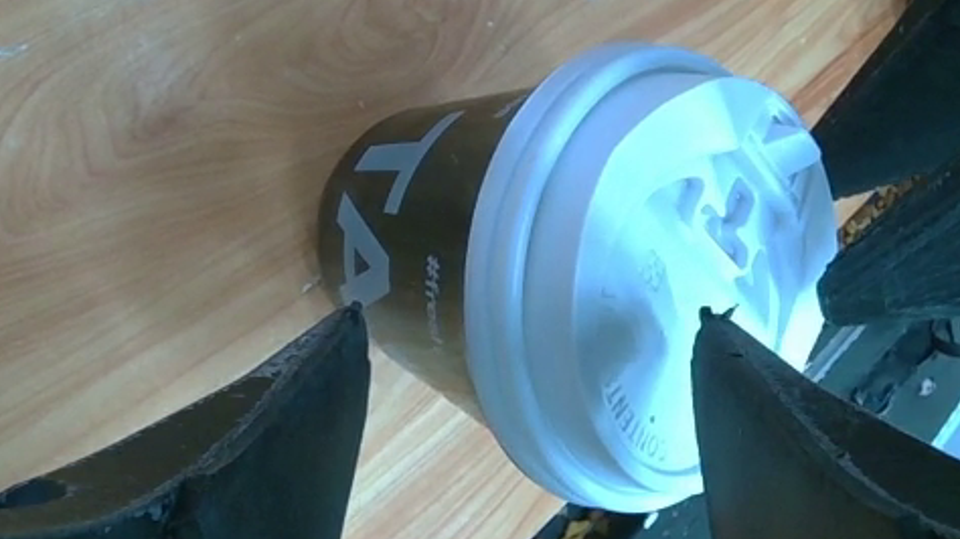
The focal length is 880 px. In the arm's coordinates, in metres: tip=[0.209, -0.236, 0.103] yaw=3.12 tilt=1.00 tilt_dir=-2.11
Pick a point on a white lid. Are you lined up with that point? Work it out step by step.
White lid: at (657, 197)
Spot straight below the gripper: (530, 328)
Gap right in the picture: about 0.018 m
Gap up in the picture: about 0.022 m
Picture right, in the arm's axes = (cos(yaw), sin(yaw)) = (cos(3.12), sin(3.12)) = (-1.000, 0.022)
Picture up, in the arm's axes = (-sin(yaw), cos(yaw)) = (-0.022, -1.000)
Move = gap right * picture right + gap up * picture up = 0.018 * (-1.000, 0.022) + 0.022 * (-0.022, -1.000) = (-0.018, -0.022) m
Target = tip + move = (0.209, -0.236) + (-0.018, -0.022) = (0.191, -0.258) m
Distance to move = sqrt((-0.018)^2 + (-0.022)^2) = 0.028 m
Lined up (within 0.02 m)? 0.028 >= 0.02, so no
